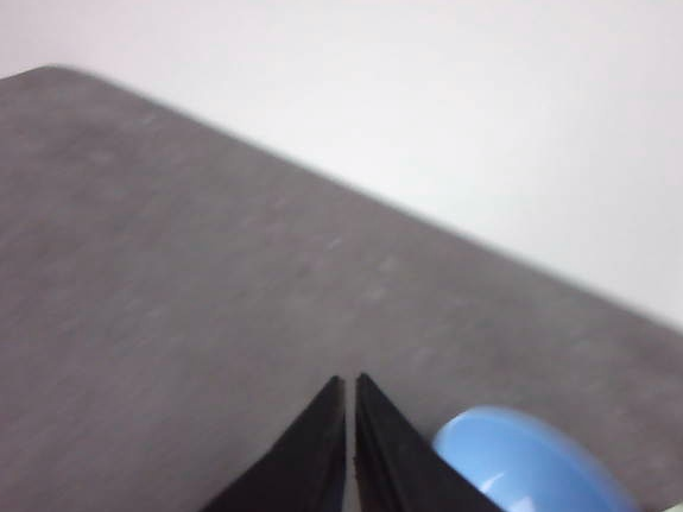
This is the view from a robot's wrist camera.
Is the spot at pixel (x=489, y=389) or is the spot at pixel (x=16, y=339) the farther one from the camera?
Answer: The spot at pixel (x=489, y=389)
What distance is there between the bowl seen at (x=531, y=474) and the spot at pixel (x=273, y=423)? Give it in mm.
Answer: About 166 mm
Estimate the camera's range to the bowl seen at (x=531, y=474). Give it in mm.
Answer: About 340 mm
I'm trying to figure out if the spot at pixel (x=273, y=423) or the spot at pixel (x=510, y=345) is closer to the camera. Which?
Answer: The spot at pixel (x=273, y=423)
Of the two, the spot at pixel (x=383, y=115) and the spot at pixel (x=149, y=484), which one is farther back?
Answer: The spot at pixel (x=383, y=115)
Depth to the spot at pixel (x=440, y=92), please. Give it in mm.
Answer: About 689 mm
